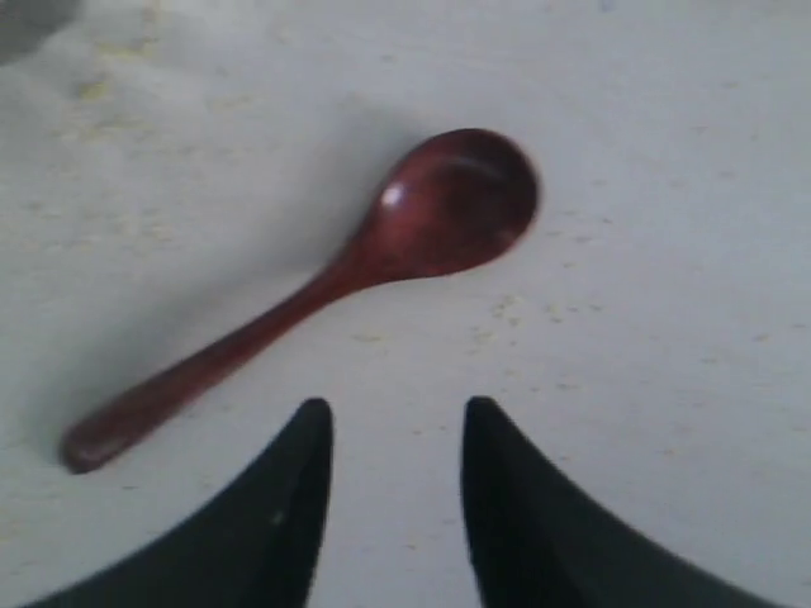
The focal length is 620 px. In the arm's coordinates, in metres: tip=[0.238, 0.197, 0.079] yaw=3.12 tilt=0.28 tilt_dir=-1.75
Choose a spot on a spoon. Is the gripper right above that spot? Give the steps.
Spoon: at (458, 202)
Where the gripper would land: (384, 351)
Offset right in the image ≈ 0.022 m
Offset up in the image ≈ 0.050 m
Image right, in the arm's axes = (cos(yaw), sin(yaw)) = (cos(3.12), sin(3.12)) = (-1.000, 0.022)
Image up, in the arm's axes = (-sin(yaw), cos(yaw)) = (-0.022, -1.000)
Move = offset right * image right + offset up * image up = 0.022 * (-1.000, 0.022) + 0.050 * (-0.022, -1.000) = (-0.023, -0.050) m
New position = tip + move = (0.238, 0.197) + (-0.023, -0.050) = (0.215, 0.147) m
Length of the move = sqrt((-0.023)^2 + (-0.050)^2) = 0.055 m
Lined up (within 0.02 m)? 0.055 >= 0.02, so no
